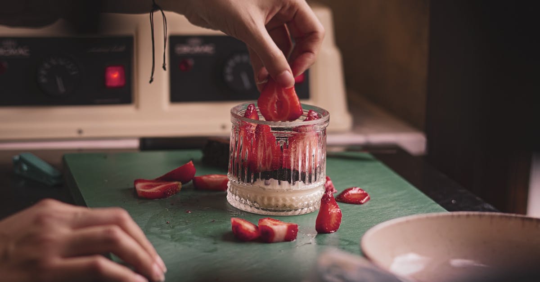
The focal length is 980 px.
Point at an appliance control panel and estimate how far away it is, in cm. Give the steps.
Pixel: (215, 70)
Edge pixels: (170, 62), (308, 88)
Span in pixels = sqrt((308 - 170)^2 + (88 - 62)^2) = 140 px
True span: about 15.9 cm
Distance = focal length * true span / span in pixels = 980 * 15.9 / 140 = 111.3 cm
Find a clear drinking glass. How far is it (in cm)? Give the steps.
Pixel: (276, 163)
Edge pixels: (251, 212), (308, 105)
Span in pixels = sqrt((308 - 251)^2 + (212 - 105)^2) = 121 px
True span: about 9.9 cm
Distance = focal length * true span / span in pixels = 980 * 9.9 / 121 = 80.2 cm
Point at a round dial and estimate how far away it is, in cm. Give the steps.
Pixel: (58, 75)
Edge pixels: (37, 75), (80, 75)
Span in pixels = 80 - 37 = 43 px
True span: about 4.7 cm
Distance = focal length * true span / span in pixels = 980 * 4.7 / 43 = 107.1 cm
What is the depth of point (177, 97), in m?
1.108
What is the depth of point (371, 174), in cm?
92.6
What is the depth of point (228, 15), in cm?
80.2
